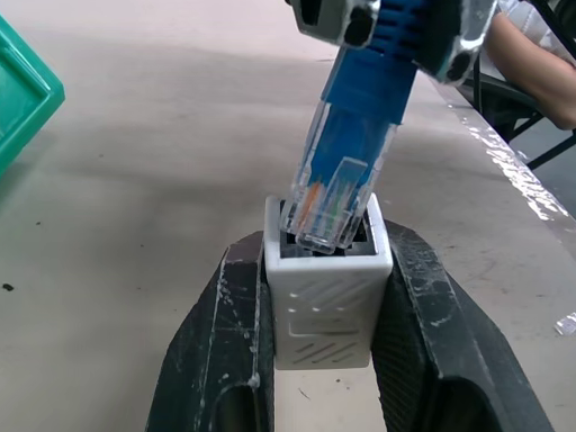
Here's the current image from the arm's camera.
### Compute the norm of the vector from the point at column 2, row 104 to the white coupler at column 329, row 303.
about 136 millimeters

### Tell me the distance from the viewpoint to the white coupler at column 329, row 303.
about 78 millimeters

### Where along the depth axis is the point at column 501, row 299, counting from the camera?
about 173 millimeters

### Which sits in front relative to the camera, the point at column 467, row 312 or the point at column 185, row 69?
the point at column 467, row 312

### What's the camera depth reading for the point at column 2, row 104?
about 147 millimeters

### Depth of the point at column 359, row 240 from the viewer?
about 81 millimeters

